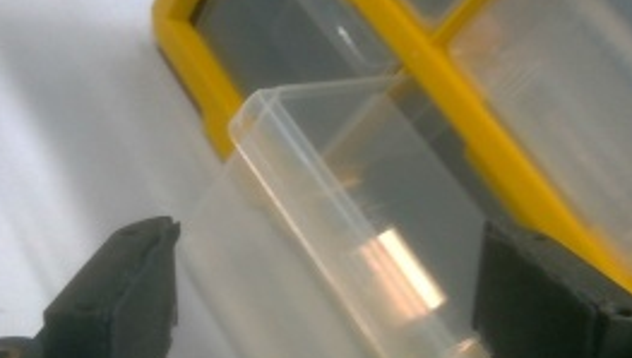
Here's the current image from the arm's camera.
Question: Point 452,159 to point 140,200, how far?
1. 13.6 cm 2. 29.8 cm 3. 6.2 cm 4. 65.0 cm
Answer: 1

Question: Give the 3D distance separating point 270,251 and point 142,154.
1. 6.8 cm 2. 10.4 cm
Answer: 2

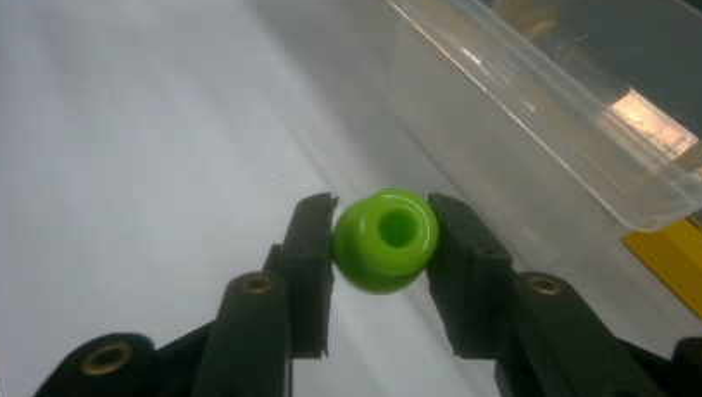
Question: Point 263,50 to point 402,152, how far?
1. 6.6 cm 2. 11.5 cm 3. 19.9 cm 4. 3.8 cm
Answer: 2

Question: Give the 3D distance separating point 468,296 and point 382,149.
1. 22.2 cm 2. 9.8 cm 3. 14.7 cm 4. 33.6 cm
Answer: 3

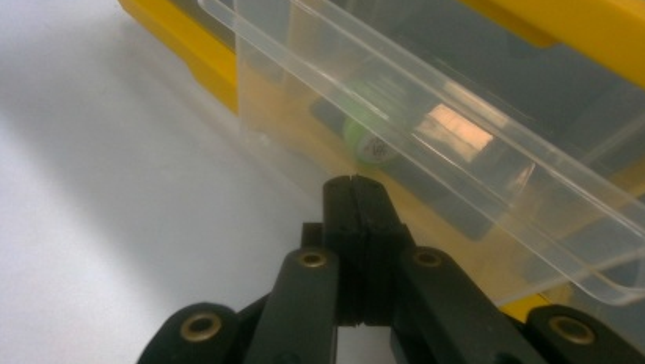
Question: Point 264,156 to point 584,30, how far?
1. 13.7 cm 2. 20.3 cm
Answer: 1

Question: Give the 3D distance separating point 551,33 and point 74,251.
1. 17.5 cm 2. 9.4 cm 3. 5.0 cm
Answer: 1

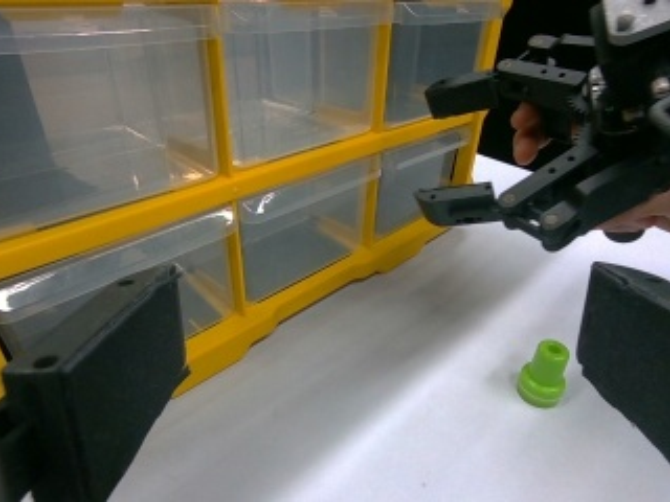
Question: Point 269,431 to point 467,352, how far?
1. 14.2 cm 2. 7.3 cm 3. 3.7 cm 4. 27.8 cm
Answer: 1

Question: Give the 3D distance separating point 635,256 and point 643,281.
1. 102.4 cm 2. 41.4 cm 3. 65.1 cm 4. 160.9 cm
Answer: 2

